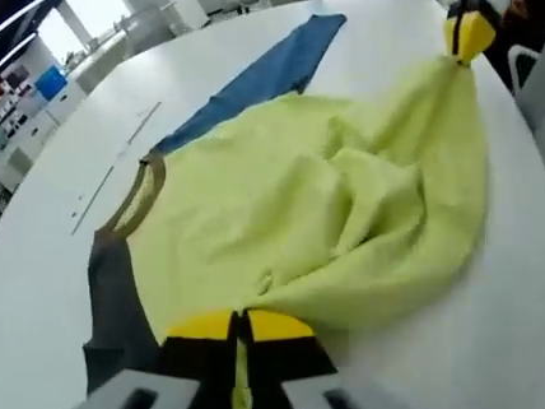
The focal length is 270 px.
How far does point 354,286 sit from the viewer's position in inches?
4.73

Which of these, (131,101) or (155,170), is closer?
(155,170)

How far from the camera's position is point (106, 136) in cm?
46.6

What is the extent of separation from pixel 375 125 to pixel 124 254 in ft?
0.902

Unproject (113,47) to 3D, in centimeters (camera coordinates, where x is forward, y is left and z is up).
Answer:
(208.1, 159.5, 164.5)

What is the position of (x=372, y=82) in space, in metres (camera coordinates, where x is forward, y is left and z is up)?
(0.294, -0.128, 0.149)

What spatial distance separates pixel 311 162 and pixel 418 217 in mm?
89

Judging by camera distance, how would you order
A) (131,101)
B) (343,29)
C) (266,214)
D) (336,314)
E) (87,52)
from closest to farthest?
(336,314) → (266,214) → (343,29) → (131,101) → (87,52)

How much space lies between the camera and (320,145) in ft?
0.718

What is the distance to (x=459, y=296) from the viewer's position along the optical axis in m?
0.145

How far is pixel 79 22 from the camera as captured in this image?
11.826 feet

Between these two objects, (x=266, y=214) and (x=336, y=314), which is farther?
(x=266, y=214)

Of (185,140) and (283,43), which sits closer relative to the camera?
(185,140)

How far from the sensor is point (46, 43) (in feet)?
11.495

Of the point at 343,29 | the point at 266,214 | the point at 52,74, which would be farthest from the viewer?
the point at 52,74

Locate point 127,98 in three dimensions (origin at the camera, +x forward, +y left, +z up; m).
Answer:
(0.553, 0.348, 0.261)

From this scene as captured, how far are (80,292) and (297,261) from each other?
26.6 cm

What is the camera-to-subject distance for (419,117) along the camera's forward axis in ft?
0.607

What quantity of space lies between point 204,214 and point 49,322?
27.1 centimetres

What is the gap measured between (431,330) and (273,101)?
11.23 inches

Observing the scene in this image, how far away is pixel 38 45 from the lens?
3.432m

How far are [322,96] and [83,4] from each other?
20.657 feet

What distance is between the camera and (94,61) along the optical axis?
1.929 metres
